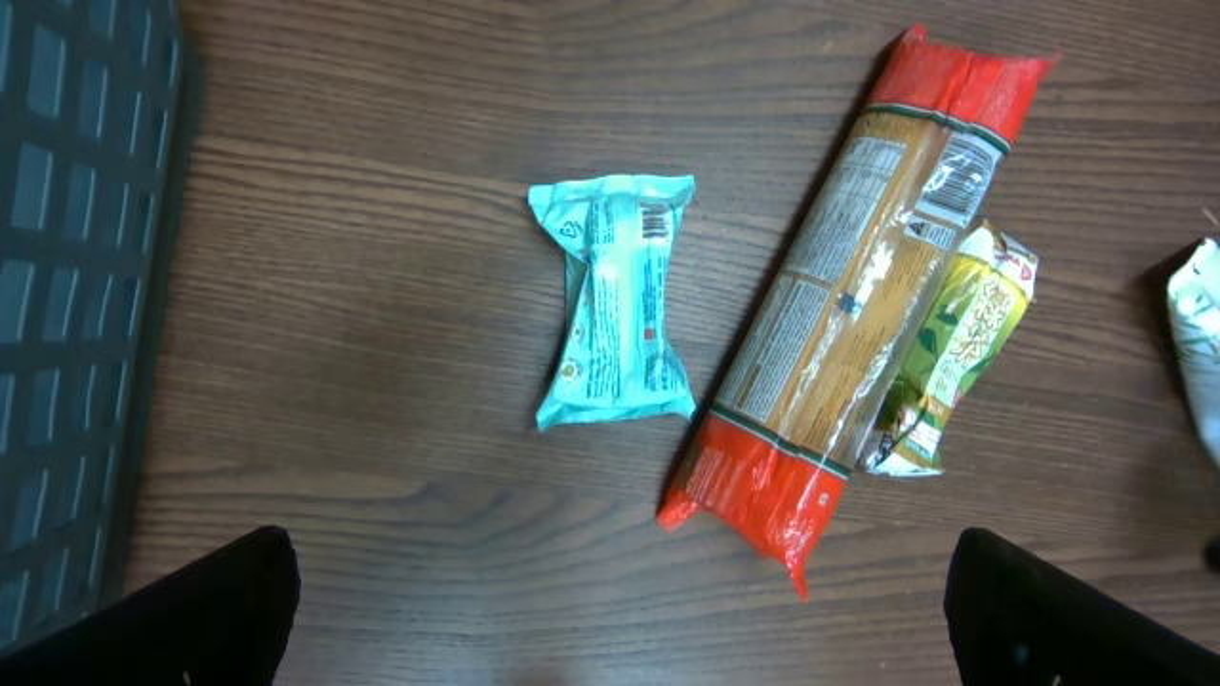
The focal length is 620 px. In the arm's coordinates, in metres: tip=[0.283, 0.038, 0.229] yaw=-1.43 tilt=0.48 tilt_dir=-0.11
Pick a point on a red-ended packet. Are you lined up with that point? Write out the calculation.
Red-ended packet: pixel (786, 425)
Going straight down, the gripper lands at: (554, 414)
Offset right in the picture ≈ 0.111 m
Offset up in the picture ≈ -0.004 m
Picture right, in the arm's axes = (cos(yaw), sin(yaw)) = (cos(-1.43), sin(-1.43)) = (0.140, -0.990)
Picture up, in the arm's axes = (-sin(yaw), cos(yaw)) = (0.990, 0.140)
Move = offset right × picture right + offset up × picture up = 0.111 × (0.140, -0.990) + (-0.004) × (0.990, 0.140) = (0.012, -0.110) m
Target = tip + move = (0.283, 0.038) + (0.012, -0.110) = (0.295, -0.072) m
Distance to move = √(0.012² + (-0.110)²) = 0.111 m
Lined up (within 0.02 m)? 0.111 ≥ 0.02, so no
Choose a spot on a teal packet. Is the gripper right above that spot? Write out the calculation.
Teal packet: pixel (612, 216)
Going straight down, the gripper lands at: (554, 414)
Offset right in the picture ≈ 0.027 m
Offset up in the picture ≈ 0.097 m
Picture right, in the arm's axes = (cos(yaw), sin(yaw)) = (cos(-1.43), sin(-1.43)) = (0.140, -0.990)
Picture up, in the arm's axes = (-sin(yaw), cos(yaw)) = (0.990, 0.140)
Move = offset right × picture right + offset up × picture up = 0.027 × (0.140, -0.990) + 0.097 × (0.990, 0.140) = (0.100, -0.013) m
Target = tip + move = (0.283, 0.038) + (0.100, -0.013) = (0.383, 0.025) m
Distance to move = √(0.100² + (-0.013)²) = 0.101 m
Lined up (within 0.02 m)? 0.101 ≥ 0.02, so no
